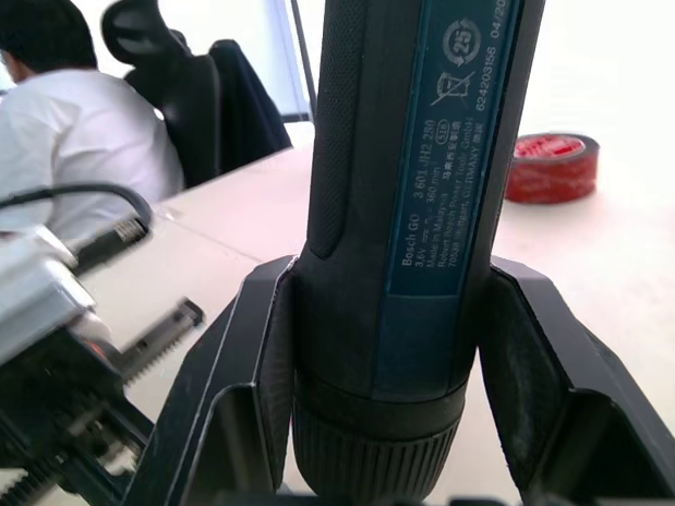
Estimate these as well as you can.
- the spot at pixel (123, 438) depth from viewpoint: 0.150 m.
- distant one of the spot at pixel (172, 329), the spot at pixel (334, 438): The spot at pixel (172, 329).
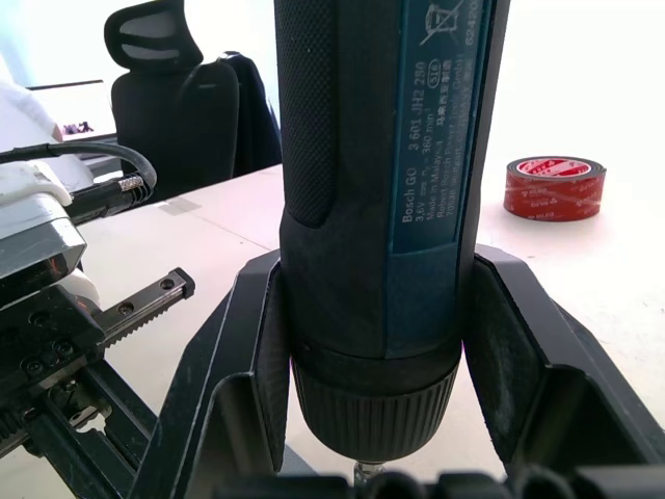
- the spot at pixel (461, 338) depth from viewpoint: 0.083 m.
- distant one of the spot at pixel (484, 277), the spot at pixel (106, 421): The spot at pixel (106, 421).
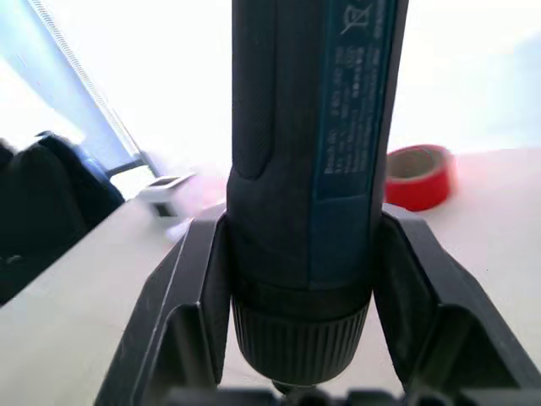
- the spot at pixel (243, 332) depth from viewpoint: 0.091 m.
